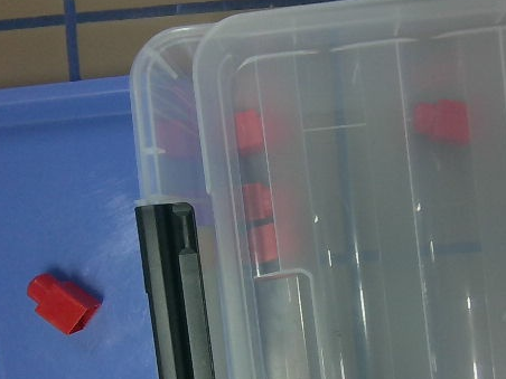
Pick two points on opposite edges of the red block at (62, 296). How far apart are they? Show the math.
Physical span ≈ 3.8 cm
Edges: (46, 319), (73, 283)
Span in pixels = √((73 - 46)² + (319 - 283)²) = 45 px
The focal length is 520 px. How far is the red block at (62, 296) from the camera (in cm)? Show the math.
Depth = focal length × physical span / span in pixels = 520 × 3.8 / 45 = 43.9 cm
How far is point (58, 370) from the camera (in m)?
0.485
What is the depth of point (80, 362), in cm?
48.5
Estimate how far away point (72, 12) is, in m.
0.469
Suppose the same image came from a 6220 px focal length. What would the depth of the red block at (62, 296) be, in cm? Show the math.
Depth = focal length × physical span / span in pixels = 6220 × 3.8 / 45 = 525.2 cm
